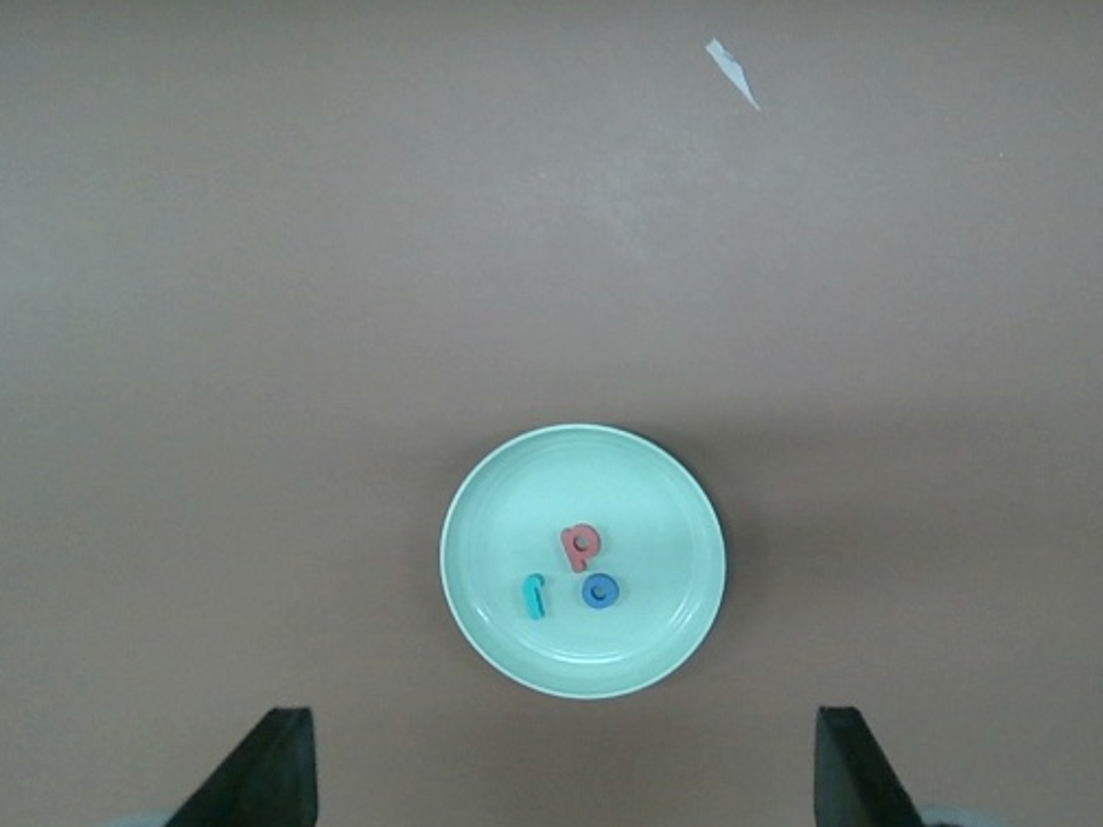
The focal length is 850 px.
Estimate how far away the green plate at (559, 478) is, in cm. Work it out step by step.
Physical size ~ 19.8 cm
Edge pixels: (440, 561), (725, 561)
Apparent size = 725 - 440 = 285 px
Depth = focal length * physical size / apparent size = 850 * 19.8 / 285 = 59.1 cm
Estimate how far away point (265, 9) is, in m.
0.569
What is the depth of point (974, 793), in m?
0.616
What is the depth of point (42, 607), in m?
0.644
